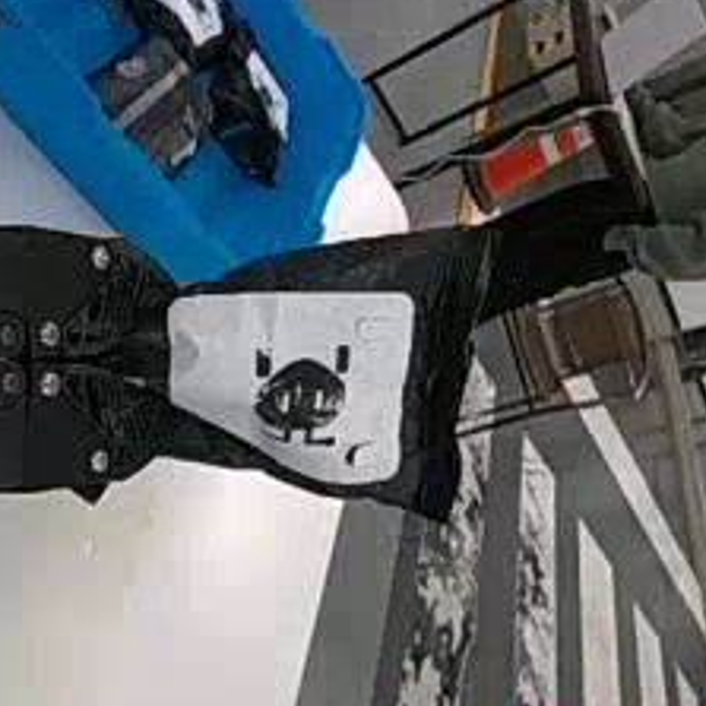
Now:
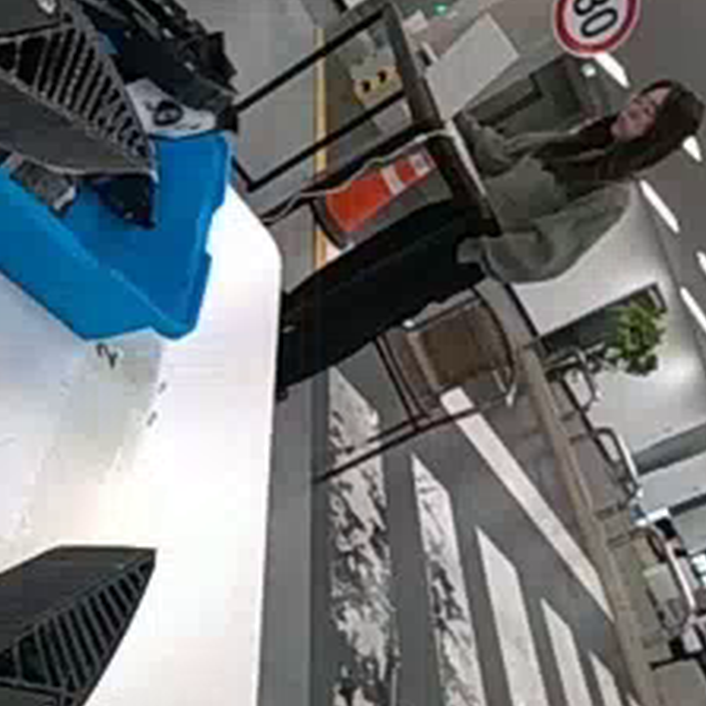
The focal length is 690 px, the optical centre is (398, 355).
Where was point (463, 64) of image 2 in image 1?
[647, 32]
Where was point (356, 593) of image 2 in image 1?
[442, 562]
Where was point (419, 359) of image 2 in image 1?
[546, 340]
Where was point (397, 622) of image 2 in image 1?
[478, 598]
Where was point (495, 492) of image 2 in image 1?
[604, 485]
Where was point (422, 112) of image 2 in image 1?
[590, 83]
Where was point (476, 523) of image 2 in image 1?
[578, 514]
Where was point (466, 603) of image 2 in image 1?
[554, 592]
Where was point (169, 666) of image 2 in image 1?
[211, 649]
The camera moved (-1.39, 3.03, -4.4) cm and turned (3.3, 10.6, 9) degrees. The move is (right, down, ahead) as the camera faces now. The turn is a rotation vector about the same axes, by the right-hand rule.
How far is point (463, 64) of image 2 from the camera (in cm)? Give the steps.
Match in image 1: (647, 32)
Lens distortion: small
Without the rotation = (647, 32) rotated by (-3.3, -10.6, -9) degrees = (460, 68)
Parallax in y = 68 - 64 = 4 px, too small to triangulate
Depth ~ 177.1 cm
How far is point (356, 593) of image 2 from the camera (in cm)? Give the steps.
Match in image 1: (442, 562)
Lens distortion: small
Without the rotation = (442, 562) rotated by (-3.3, -10.6, -9) degrees = (350, 607)
Parallax in y = 607 - 593 = 14 px
Pixels from centre = 607 - 355 = 252 px
Depth = (focal length * move down - pixels from centre * move ahead) / parallax = (690 * 3.03 - 252 * (-4.4)) / 14 = (2090.7 - (-1108.8)) / 14 = 3199.5 / 14 = 228.5 cm
